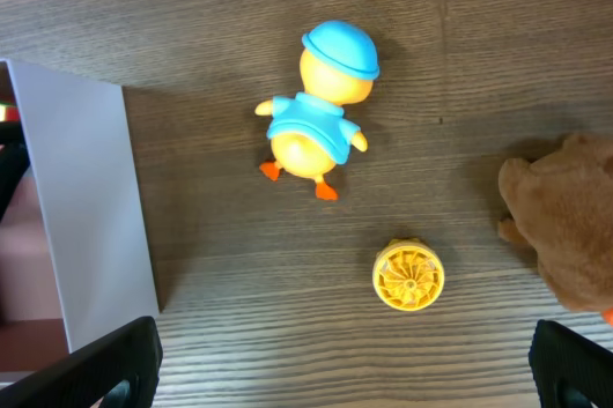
1. How far does the arm still need to advance before the fingertips are even with the brown plush toy located at (x=589, y=198)?
About 112 mm.
2. In its own camera frame, must the tool tip rise or drop to point straight at the blue hat located at (x=340, y=44)?
Up.
3. Which way to the duck from the tool tip, left or right?
Left.
4. How far must the arm move sideways so the gripper is aligned with the round yellow ribbed toy located at (x=410, y=269)?
43 mm to the right.
5. How far should the fingers shift up or down, in the wrist frame, to be in line with the duck?
8 mm up.
6. Determine if the end effector, advanced 300 mm along its pointing direction, would still be short of the blue hat located at (x=340, y=44).
Nope.
